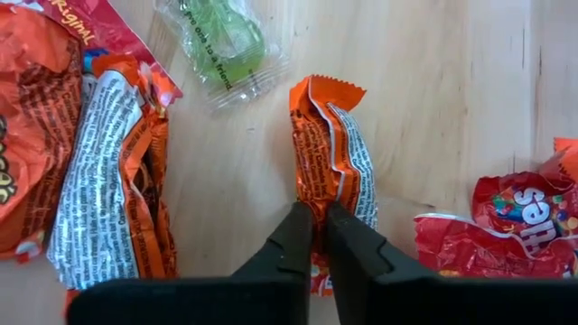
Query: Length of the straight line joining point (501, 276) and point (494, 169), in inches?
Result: 2.0 in
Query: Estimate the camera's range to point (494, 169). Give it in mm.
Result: 140 mm
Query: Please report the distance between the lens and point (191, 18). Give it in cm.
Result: 10.7 cm
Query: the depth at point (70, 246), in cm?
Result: 8.0 cm
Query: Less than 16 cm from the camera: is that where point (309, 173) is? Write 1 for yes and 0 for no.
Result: 1
